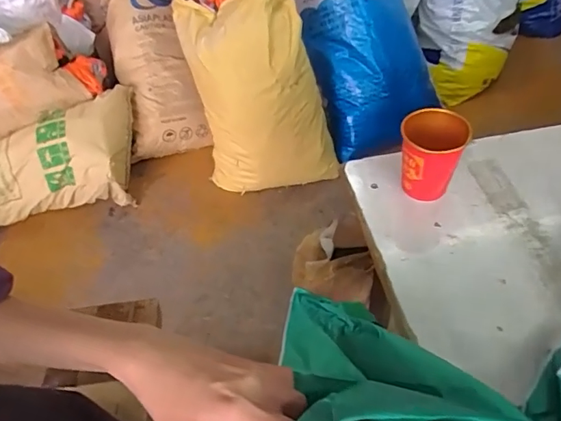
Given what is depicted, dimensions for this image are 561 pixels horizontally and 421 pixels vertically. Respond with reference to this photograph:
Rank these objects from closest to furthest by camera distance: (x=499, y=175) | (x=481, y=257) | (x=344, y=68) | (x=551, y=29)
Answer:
(x=481, y=257) < (x=499, y=175) < (x=344, y=68) < (x=551, y=29)

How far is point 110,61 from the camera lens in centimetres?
165.9

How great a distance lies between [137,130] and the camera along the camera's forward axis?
5.321 feet

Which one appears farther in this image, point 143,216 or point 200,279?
point 143,216

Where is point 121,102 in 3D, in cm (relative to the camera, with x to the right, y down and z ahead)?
(-52.3, -35.4, 155.5)

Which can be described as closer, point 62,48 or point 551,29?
point 62,48

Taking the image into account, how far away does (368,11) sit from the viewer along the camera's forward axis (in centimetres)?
144.4

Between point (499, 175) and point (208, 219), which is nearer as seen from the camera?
point (499, 175)

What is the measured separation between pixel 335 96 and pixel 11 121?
1021 mm

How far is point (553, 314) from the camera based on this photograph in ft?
1.462

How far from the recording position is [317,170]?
4.645ft

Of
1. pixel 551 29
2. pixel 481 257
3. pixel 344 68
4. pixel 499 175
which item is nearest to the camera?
pixel 481 257

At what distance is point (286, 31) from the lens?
1.300 m

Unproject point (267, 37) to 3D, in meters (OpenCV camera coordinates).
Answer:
(-0.037, -0.482, 1.320)

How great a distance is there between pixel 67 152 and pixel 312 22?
2.827 ft

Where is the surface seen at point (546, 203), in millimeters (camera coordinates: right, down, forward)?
(299, -8, 531)

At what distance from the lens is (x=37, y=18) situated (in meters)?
1.477

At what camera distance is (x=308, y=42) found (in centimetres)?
158.5

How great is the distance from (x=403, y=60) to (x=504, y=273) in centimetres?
125.0

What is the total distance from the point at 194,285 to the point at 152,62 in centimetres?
78.9

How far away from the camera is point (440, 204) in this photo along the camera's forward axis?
1.787ft

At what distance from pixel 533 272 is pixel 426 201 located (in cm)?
13.3

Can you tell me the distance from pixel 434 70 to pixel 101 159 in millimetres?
1241
